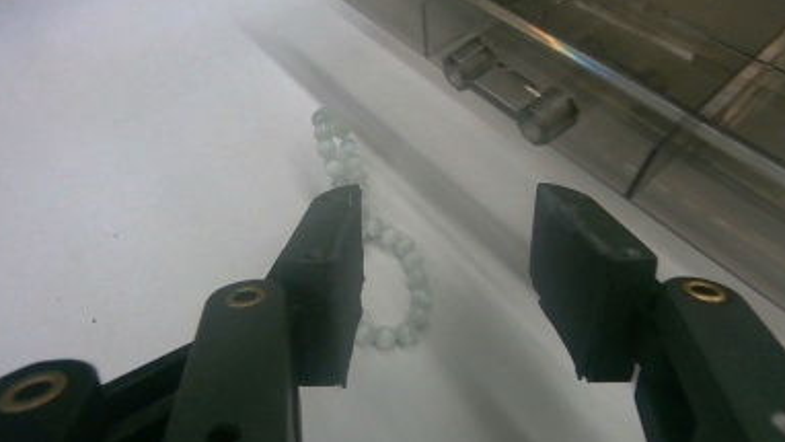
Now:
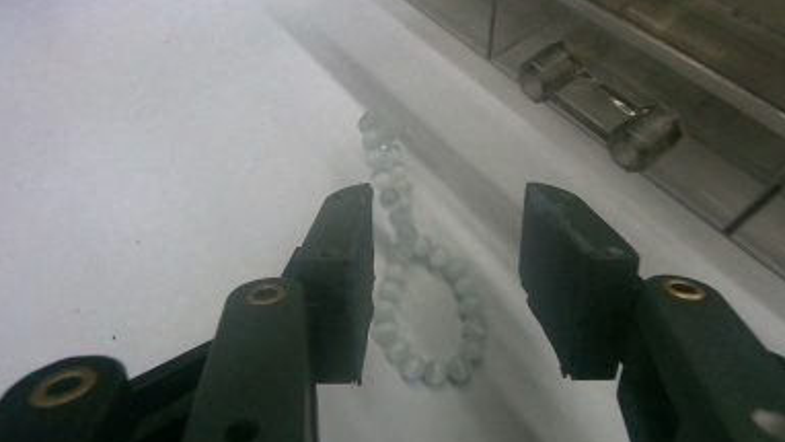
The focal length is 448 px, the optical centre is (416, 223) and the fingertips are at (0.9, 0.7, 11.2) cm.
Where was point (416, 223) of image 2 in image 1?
[369, 208]
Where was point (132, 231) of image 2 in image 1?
[111, 226]
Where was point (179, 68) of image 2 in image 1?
[154, 79]
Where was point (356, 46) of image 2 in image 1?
[318, 53]
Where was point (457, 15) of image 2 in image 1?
[404, 20]
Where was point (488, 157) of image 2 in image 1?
[437, 148]
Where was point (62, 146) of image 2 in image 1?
[46, 153]
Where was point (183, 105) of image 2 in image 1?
[158, 112]
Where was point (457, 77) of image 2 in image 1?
[410, 77]
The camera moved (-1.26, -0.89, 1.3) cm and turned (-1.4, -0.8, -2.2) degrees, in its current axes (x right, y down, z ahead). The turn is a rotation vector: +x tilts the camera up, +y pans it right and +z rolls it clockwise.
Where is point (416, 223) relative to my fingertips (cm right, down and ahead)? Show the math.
In image 1: (369, 208)
Lens distortion: small
With the camera's turn undone = (369, 208) rotated by (1.4, 0.8, 2.2) degrees = (376, 195)
Shift in x = 376 - 416 = -40 px
Pixels from centre = 376 - 416 = -40 px
Depth = (focal length * move right - pixels from centre * move ahead) / shift = (448 * (-1.26) - (-40) * 1.3) / (-40) = (-564.48 - (-52)) / (-40) = -512.48 / (-40) = 12.8 cm
Right of the camera = (x - centre x) * depth / focal length = (416 - 416) * 12.8 / 448 = 0.0 cm
Down from the camera = (y - centre y) * depth / focal length = (223 - 223) * 12.8 / 448 = 0.0 cm
From the fingertips = (right, down, depth) - fingertips = (0.0, 0.0, 12.8) - (0.9, 0.7, 11.2) = (-0.9, -0.7, 1.6) cm
Between the fingers? no
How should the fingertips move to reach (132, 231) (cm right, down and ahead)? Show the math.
In image 1: (111, 226)
Lens distortion: small
With the camera's turn undone = (111, 226) rotated by (1.4, 0.8, 2.2) degrees = (120, 204)
Shift in y = 204 - 231 = -27 px
Pixels from centre = 204 - 223 = -19 px
Depth = (focal length * move down - pixels from centre * move ahead) / shift = (448 * (-0.89) - (-19) * 1.3) / (-27) = (-398.72 - (-24.7)) / (-27) = -374.02 / (-27) = 13.9 cm
Right of the camera = (x - centre x) * depth / focal length = (132 - 416) * 13.9 / 448 = -8.8 cm
Down from the camera = (y - centre y) * depth / focal length = (231 - 223) * 13.9 / 448 = 0.2 cm
From the fingertips = (right, down, depth) - fingertips = (-8.8, 0.2, 13.9) - (0.9, 0.7, 11.2) = (-9.7, -0.5, 2.7) cm
Between the fingers? no
